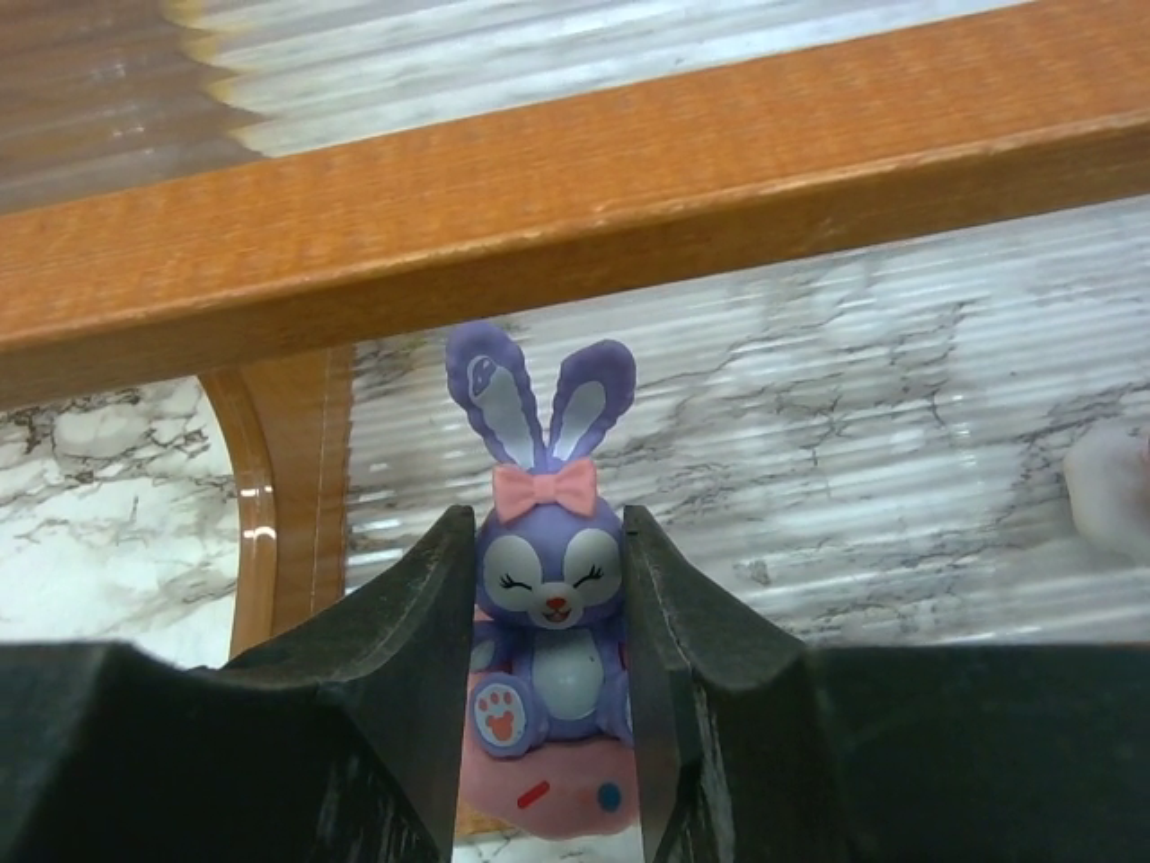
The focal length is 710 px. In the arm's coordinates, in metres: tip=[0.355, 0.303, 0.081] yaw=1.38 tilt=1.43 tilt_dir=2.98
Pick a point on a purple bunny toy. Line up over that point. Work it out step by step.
Purple bunny toy: at (548, 547)
Going straight down, the gripper lands at: (551, 528)
Error right in the picture ≈ 0.002 m
Error up in the picture ≈ -0.009 m
Picture right, in the arm's axes = (cos(yaw), sin(yaw)) = (cos(1.38), sin(1.38)) = (0.190, 0.982)
Picture up, in the arm's axes = (-sin(yaw), cos(yaw)) = (-0.982, 0.190)
Move = error right × picture right + error up × picture up = 0.002 × (0.190, 0.982) + (-0.009) × (-0.982, 0.190) = (0.009, 0.000) m
Target = tip + move = (0.355, 0.303) + (0.009, 0.000) = (0.364, 0.303) m
Distance to move = √(0.009² + 0.000²) = 0.009 m
Lined up to begin with (within 0.02 m)? 0.009 < 0.02, so yes
